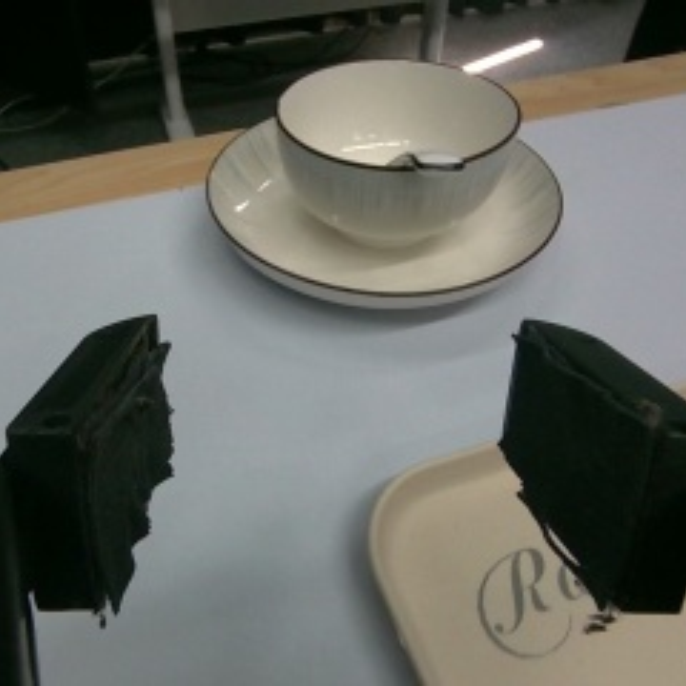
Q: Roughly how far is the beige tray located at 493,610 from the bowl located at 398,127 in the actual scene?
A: Around 0.249m.
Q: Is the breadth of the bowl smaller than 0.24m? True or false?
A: True.
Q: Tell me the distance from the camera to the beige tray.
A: Around 0.199m.
